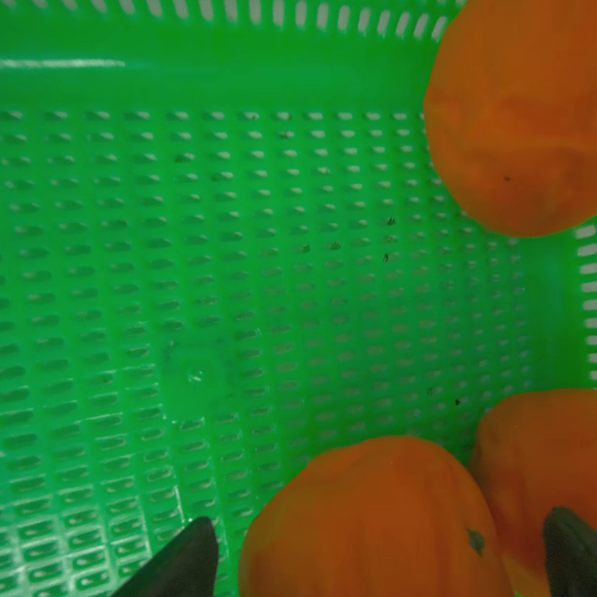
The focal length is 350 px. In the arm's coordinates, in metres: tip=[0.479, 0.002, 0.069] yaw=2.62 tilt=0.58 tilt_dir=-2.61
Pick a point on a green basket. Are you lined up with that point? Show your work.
Green basket: pixel (164, 279)
Spot straight below the gripper: (355, 530)
Error right in the picture ≈ -0.055 m
Error up in the picture ≈ 0.066 m
Picture right, in the arm's axes = (cos(yaw), sin(yaw)) = (cos(2.62), sin(2.62)) = (-0.867, 0.498)
Picture up, in the arm's axes = (-sin(yaw), cos(yaw)) = (-0.498, -0.867)
Move = error right × picture right + error up × picture up = -0.055 × (-0.867, 0.498) + 0.066 × (-0.498, -0.867) = (0.015, -0.085) m
Target = tip + move = (0.479, 0.002) + (0.015, -0.085) = (0.494, -0.083) m
Length of the move = √(0.015² + (-0.085)²) = 0.086 m
Lined up (within 0.02 m)? 0.086 ≥ 0.02, so no
